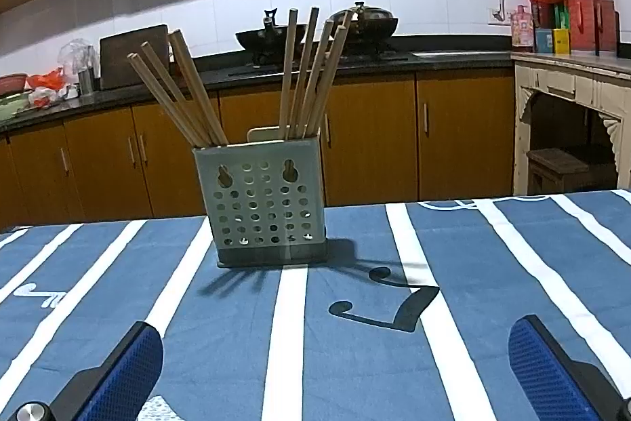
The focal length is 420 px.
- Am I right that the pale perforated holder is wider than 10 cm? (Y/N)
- Y
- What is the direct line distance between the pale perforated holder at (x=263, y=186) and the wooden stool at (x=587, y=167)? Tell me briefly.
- Straight line: 118.2 cm.
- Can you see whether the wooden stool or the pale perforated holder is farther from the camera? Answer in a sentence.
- That would be the wooden stool.
